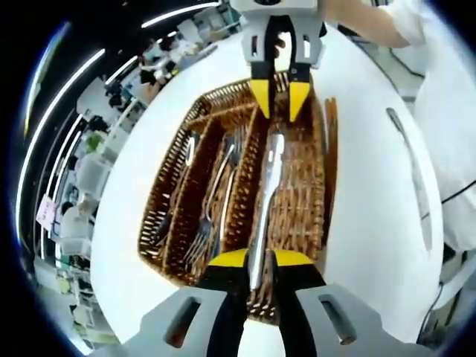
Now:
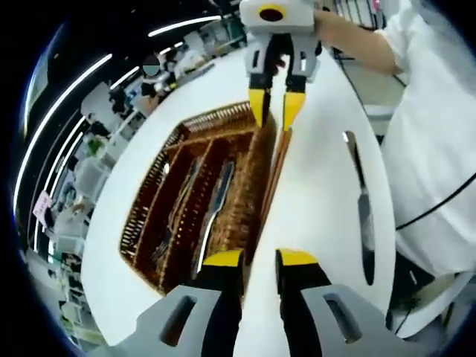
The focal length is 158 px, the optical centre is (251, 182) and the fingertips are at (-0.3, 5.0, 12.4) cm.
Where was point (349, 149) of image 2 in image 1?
[394, 125]
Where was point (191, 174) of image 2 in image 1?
[226, 150]
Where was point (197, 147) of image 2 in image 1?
[231, 118]
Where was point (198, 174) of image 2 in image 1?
[239, 148]
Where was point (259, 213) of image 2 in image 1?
[327, 187]
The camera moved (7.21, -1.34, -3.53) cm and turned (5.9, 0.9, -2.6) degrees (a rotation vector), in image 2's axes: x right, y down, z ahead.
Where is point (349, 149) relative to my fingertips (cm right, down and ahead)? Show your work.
In image 1: (394, 125)
Lens distortion: too large to triangulate
Depth ≈ 20.0 cm
Right of the camera ≈ 14.9 cm
Down from the camera ≈ -5.1 cm
From the fingertips = (right, down, depth) − fingertips = (14.9, -5.1, 20.0) − (-0.3, 5.0, 12.4) = (15.2, -10.1, 7.6) cm
Between the fingers? no
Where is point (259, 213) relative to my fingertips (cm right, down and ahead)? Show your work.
In image 1: (327, 187)
Lens distortion: too large to triangulate
Depth ≈ 19.9 cm
Right of the camera = (x − centre x) × depth / focal length = (259 − 251) × 19.9 / 158 = 1.0 cm
Down from the camera = (y − centre y) × depth / focal length = (213 − 182) × 19.9 / 158 = 3.9 cm
From the fingertips = (right, down, depth) − fingertips = (1.0, 3.9, 19.9) − (-0.3, 5.0, 12.4) = (1.3, -1.1, 7.5) cm
Between the fingers? no
